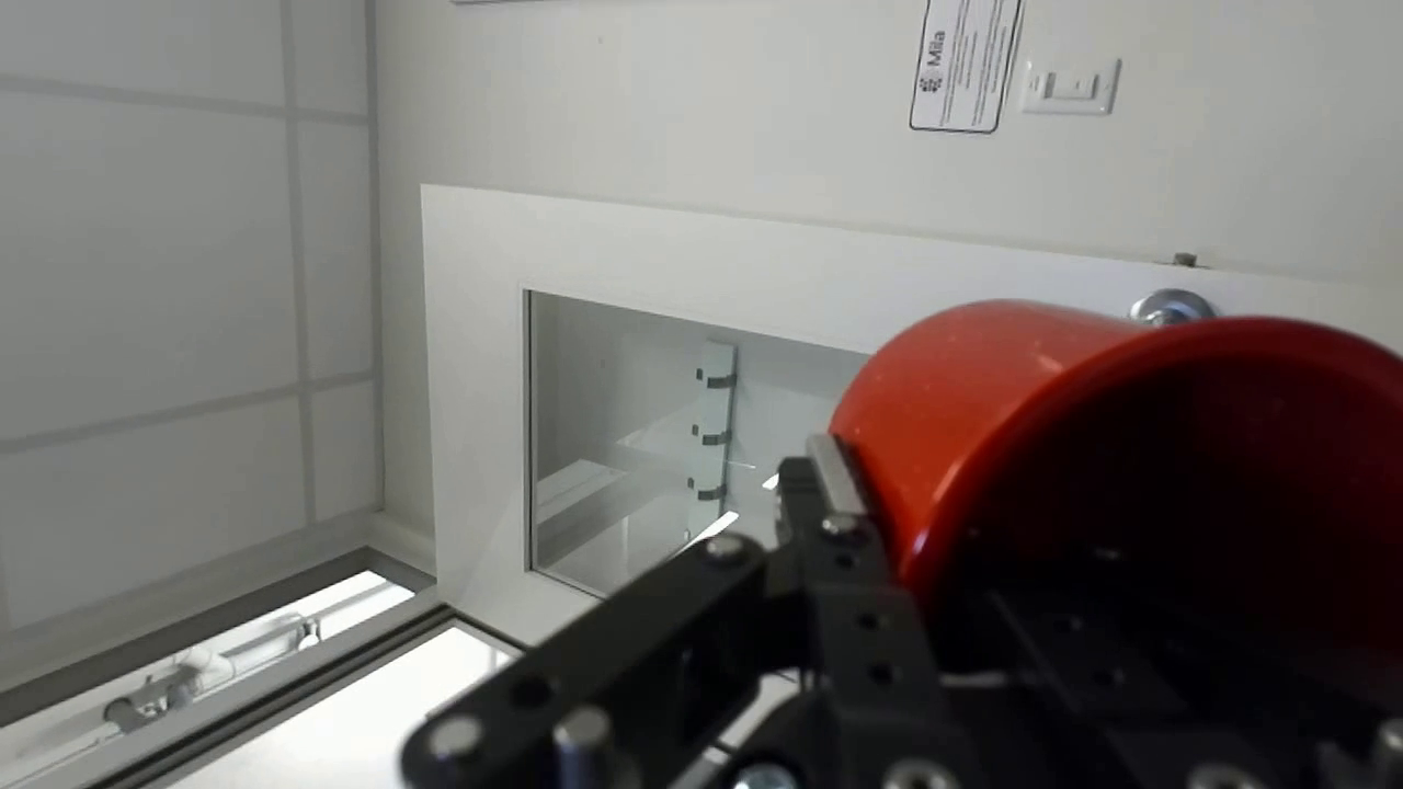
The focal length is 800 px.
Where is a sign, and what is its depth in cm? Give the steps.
Location: (964, 67)
Edges: (918, 58), (1012, 72)
Apparent size = √((1012 − 918)² + (72 − 58)²) = 95 px
Actual size ≈ 15.3 cm
Distance = focal length × actual size / apparent size = 800 × 15.3 / 95 = 128.8 cm
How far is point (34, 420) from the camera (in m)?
1.670
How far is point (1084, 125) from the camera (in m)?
1.224
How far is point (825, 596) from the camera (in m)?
0.104
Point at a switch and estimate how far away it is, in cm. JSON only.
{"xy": [1071, 88], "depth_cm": 122.5}
